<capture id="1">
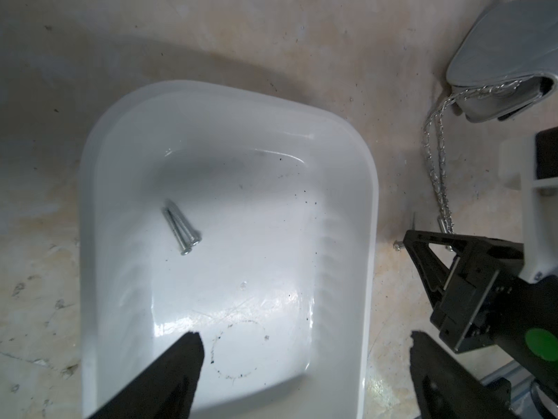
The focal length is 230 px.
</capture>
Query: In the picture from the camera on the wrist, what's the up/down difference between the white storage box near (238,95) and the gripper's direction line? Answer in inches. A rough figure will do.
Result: up by 3 inches
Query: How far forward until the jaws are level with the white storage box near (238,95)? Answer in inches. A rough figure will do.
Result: 3 inches
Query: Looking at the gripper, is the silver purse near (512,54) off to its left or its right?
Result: right
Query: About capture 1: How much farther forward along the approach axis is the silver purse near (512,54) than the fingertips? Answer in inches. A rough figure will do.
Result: 8 inches
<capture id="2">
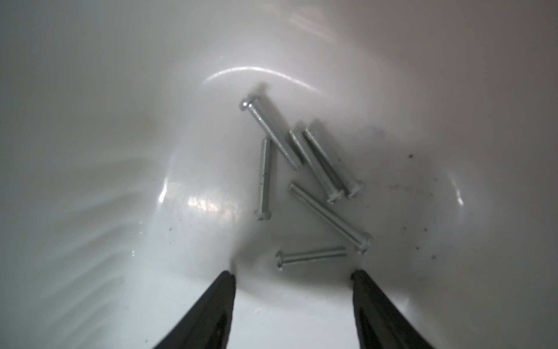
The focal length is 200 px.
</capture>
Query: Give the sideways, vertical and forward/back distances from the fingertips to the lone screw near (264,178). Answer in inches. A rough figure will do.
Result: left by 0 inches, then up by 2 inches, then forward by 0 inches
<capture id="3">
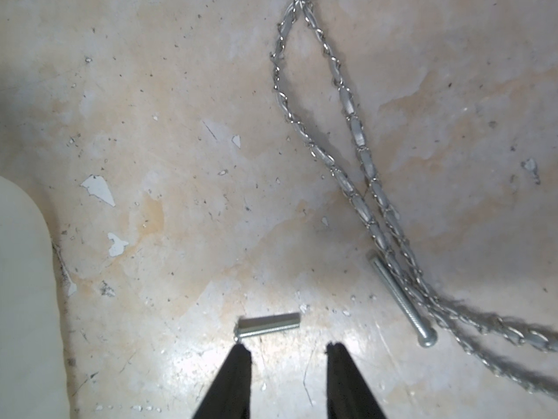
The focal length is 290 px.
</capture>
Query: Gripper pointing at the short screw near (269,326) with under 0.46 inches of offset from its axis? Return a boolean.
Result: false
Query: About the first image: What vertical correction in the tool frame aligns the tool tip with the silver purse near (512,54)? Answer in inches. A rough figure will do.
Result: up by 4 inches
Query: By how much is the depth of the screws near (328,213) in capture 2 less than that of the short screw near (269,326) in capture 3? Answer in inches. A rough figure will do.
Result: 2 inches
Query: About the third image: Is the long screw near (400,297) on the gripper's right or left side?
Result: right
